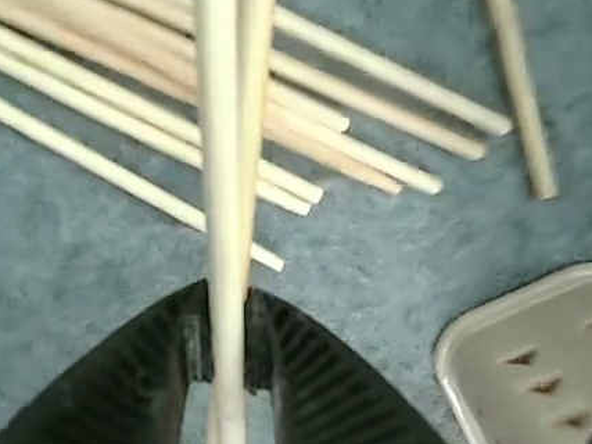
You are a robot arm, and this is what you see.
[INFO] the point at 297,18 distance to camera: 0.21 meters
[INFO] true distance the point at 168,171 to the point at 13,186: 0.05 meters
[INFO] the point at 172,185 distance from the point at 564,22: 0.15 meters
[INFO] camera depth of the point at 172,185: 0.22 meters
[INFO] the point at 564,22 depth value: 0.22 meters
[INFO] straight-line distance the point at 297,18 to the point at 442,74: 0.05 meters
